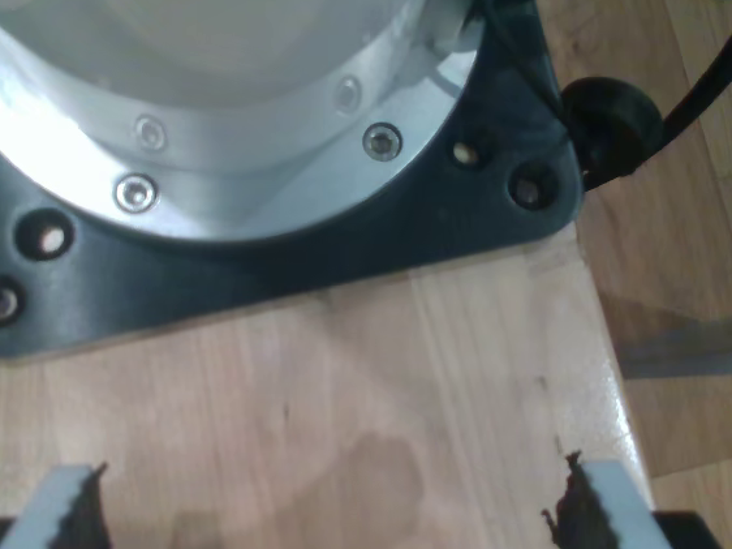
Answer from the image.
What distance separates the black base plate at column 259, row 266 from the camera, in centimetres?
16.5
What distance separates point column 621, row 446 from the camera, in centimetres?
19.2
What distance separates point column 364, row 282 from the camera, in centimetres?
19.0
What distance separates point column 18, row 458 from the camera, in centimetres?
17.6
What distance separates point column 0, row 16 from the camera, in centimetres?
8.8
What distance separates point column 113, row 509 from the camera, in centimetres?
17.7
